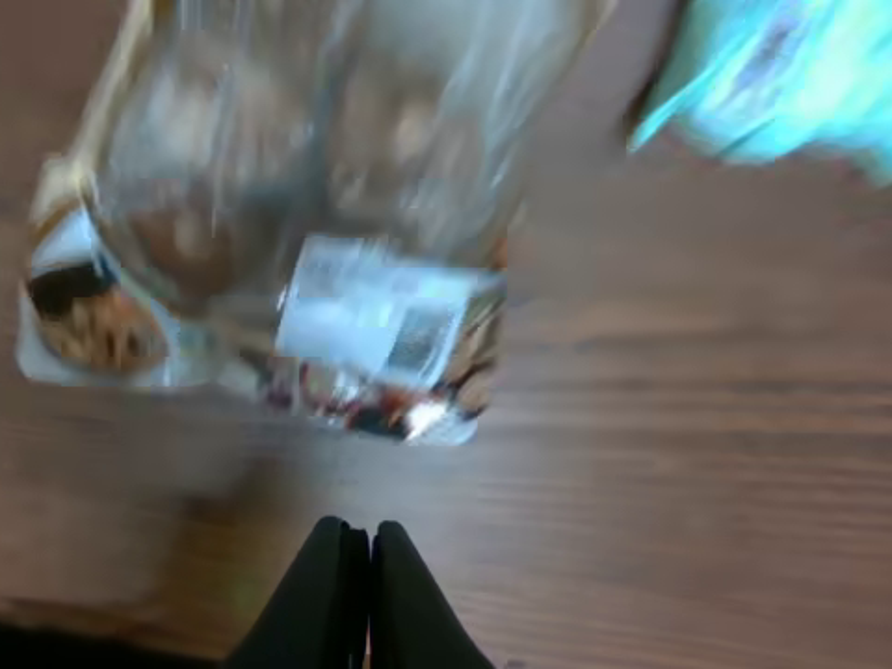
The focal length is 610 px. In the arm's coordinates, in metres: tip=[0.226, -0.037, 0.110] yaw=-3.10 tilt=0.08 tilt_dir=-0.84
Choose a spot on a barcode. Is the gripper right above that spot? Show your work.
Barcode: pixel (415, 354)
Spot straight below the gripper: (373, 345)
Offset right in the image: about 0.012 m
Offset up in the image: about -0.003 m
Image right, in the arm's axes = (cos(yaw), sin(yaw)) = (cos(-3.10), sin(-3.10)) = (-0.999, -0.042)
Image up, in the arm's axes = (-sin(yaw), cos(yaw)) = (0.042, -0.999)
Move = offset right * image right + offset up * image up = 0.012 * (-0.999, -0.042) + (-0.003) * (0.042, -0.999) = (-0.012, 0.002) m
New position = tip + move = (0.226, -0.037) + (-0.012, 0.002) = (0.214, -0.035) m
Length of the move = sqrt((-0.012)^2 + 0.002^2) = 0.012 m
Lined up (within 0.02 m)? 0.012 < 0.02, so yes
